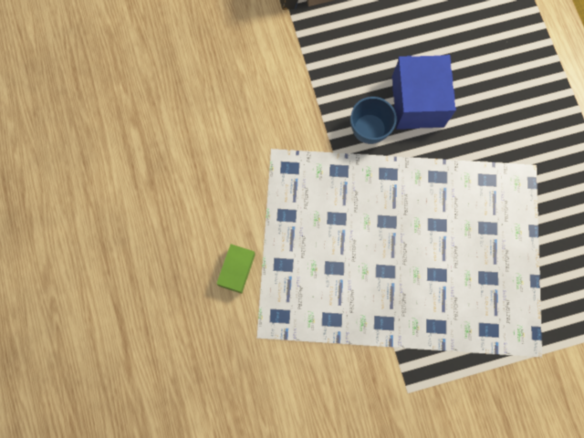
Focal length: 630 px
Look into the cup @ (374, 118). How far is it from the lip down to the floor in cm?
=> 3
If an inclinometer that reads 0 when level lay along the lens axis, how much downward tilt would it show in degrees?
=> 76
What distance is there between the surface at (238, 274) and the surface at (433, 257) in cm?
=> 21
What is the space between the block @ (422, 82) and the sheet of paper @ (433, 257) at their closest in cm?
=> 3
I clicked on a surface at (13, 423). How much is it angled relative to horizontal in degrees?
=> 0
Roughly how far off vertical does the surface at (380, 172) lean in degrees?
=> 90
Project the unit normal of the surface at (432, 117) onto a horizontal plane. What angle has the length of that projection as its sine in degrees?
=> 90
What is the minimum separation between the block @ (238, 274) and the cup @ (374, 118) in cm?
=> 17
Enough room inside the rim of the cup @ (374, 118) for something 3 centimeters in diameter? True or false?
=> True
